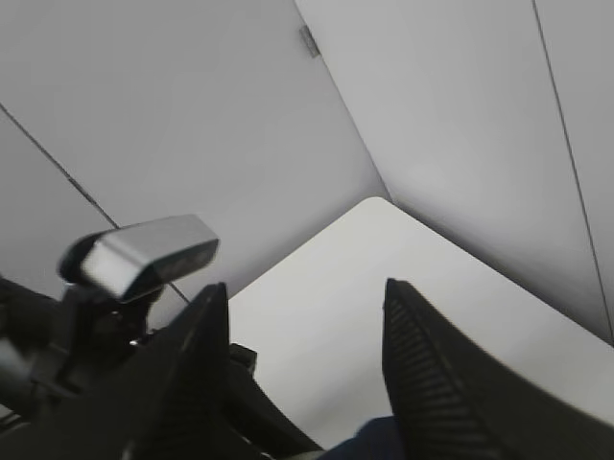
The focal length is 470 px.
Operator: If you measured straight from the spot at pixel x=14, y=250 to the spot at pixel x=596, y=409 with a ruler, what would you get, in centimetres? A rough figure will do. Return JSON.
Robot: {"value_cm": 70}
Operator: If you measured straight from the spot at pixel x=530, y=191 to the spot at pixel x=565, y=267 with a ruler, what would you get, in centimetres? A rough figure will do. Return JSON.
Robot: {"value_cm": 9}
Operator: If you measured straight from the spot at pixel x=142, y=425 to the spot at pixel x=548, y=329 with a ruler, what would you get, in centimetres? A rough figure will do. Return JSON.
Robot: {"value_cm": 48}
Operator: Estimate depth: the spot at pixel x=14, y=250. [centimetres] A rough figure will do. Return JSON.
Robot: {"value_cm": 66}
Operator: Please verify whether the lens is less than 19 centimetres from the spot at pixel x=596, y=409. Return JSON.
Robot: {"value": false}
